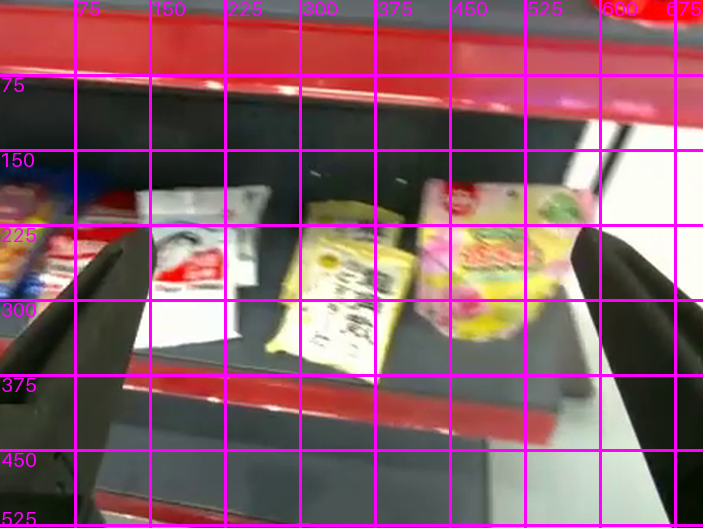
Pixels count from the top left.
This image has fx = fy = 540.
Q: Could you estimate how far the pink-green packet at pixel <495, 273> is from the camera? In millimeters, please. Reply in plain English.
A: In camera coordinates, the pink-green packet at pixel <495, 273> has a depth of 583 mm.
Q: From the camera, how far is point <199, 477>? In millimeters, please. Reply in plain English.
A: The photo places point <199, 477> at a depth of 937 mm.
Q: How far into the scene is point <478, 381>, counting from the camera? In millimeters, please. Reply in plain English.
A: From the look of it, point <478, 381> is 621 mm from the camera.
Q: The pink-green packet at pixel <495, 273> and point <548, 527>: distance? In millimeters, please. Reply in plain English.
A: The real-world distance between the pink-green packet at pixel <495, 273> and point <548, 527> is approximately 671 mm.
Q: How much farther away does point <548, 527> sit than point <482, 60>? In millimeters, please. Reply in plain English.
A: Point <548, 527> is farther from the camera than point <482, 60> by 716 mm.
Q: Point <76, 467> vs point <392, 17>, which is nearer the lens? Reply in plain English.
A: Of point <76, 467> and point <392, 17>, the one in front from the camera's view is point <76, 467>.
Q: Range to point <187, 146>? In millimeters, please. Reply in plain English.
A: The depth of point <187, 146> is 760 mm.
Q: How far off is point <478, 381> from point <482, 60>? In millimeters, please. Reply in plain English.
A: From point <482, 60> to point <478, 381> it is 411 mm.
